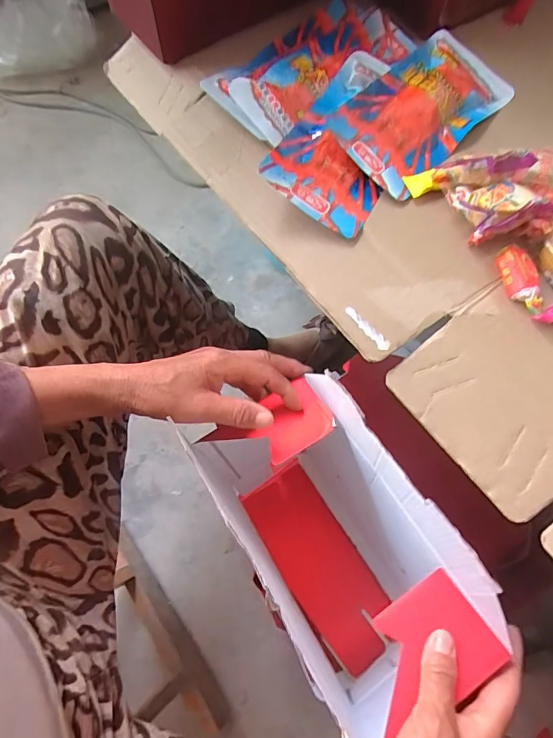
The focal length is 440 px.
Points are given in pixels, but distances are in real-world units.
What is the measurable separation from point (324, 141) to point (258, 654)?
683 millimetres

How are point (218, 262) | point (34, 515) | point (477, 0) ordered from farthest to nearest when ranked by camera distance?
point (218, 262)
point (477, 0)
point (34, 515)

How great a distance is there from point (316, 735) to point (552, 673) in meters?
0.335

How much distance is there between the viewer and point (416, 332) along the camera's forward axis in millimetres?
341

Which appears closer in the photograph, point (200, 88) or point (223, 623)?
point (200, 88)

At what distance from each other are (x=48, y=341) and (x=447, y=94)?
0.434 meters

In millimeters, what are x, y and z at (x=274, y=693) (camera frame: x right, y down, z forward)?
(-3, 458, 627)

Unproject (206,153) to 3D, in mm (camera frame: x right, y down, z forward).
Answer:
(-69, -211, 422)

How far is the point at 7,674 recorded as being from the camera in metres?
0.252

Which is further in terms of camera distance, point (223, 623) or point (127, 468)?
point (127, 468)

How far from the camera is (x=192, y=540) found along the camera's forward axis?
2.338ft

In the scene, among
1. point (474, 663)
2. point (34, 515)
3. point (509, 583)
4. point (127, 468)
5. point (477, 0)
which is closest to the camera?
point (474, 663)

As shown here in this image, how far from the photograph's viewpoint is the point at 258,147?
0.412 meters

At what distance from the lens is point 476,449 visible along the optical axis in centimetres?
32.1

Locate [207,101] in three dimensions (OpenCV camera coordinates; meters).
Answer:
(-0.071, -0.274, 0.439)

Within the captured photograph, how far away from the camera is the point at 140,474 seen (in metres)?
0.753

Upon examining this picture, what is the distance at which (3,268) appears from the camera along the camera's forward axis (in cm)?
37.4

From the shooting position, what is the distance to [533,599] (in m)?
0.599

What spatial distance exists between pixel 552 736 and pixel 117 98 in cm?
150.3

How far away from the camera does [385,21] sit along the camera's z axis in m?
0.456

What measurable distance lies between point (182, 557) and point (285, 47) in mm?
709

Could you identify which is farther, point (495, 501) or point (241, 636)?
point (241, 636)

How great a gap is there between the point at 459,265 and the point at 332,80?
0.226 meters
